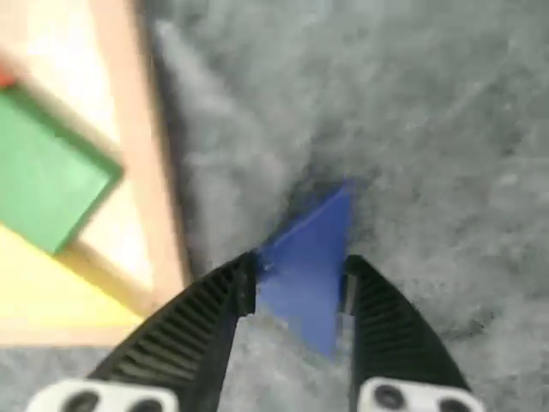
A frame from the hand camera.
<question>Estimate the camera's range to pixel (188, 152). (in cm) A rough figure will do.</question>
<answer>~12 cm</answer>
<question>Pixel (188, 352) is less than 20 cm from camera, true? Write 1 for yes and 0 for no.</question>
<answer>1</answer>
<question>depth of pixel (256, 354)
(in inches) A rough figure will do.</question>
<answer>~6 in</answer>
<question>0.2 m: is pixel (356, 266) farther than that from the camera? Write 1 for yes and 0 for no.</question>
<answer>0</answer>
